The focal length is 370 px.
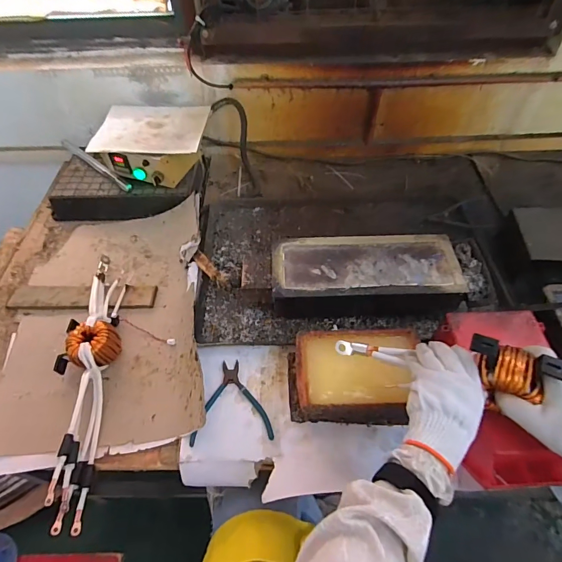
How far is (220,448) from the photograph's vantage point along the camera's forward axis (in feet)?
1.856

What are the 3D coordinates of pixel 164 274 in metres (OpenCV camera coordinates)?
(-0.255, -0.014, 0.811)

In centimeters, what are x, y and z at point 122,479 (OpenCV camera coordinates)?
(-53.9, 67.7, 125.6)

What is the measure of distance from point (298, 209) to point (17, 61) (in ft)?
2.657

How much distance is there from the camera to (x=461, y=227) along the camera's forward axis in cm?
84.8

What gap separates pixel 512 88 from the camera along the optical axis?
3.119 ft

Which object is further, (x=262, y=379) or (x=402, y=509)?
(x=262, y=379)

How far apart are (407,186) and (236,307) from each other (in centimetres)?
56.9

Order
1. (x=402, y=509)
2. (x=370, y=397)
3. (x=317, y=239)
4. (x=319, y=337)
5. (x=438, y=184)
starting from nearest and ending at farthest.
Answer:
(x=402, y=509)
(x=370, y=397)
(x=319, y=337)
(x=317, y=239)
(x=438, y=184)

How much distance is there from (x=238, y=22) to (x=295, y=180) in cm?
37.5

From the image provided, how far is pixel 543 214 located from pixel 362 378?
50.9 centimetres

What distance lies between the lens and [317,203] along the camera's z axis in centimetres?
91.6

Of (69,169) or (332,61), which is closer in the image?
(332,61)

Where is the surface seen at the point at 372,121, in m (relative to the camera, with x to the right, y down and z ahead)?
(0.250, -0.437, 1.013)

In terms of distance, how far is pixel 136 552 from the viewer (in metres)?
1.168

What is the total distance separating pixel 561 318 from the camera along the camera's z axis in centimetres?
64.1

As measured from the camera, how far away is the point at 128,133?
35.02 inches

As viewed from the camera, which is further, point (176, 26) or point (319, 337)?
point (176, 26)

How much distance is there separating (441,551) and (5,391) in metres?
1.325

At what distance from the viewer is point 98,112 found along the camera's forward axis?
1002 millimetres

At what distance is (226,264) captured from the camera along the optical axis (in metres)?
0.803

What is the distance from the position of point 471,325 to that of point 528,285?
0.892ft

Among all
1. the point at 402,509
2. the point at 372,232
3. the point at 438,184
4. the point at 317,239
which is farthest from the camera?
the point at 438,184
